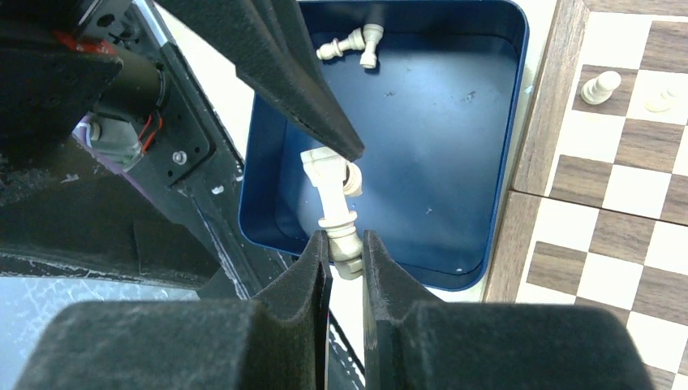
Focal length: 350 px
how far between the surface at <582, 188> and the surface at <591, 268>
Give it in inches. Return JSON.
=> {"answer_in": 2.0}
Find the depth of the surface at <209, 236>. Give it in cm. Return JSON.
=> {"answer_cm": 34.3}
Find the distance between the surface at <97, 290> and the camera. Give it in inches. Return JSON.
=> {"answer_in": 15.3}
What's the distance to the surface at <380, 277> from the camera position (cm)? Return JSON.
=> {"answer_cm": 9.2}
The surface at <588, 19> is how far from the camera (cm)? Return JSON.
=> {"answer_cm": 22.3}
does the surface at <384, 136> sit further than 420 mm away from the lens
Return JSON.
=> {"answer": false}
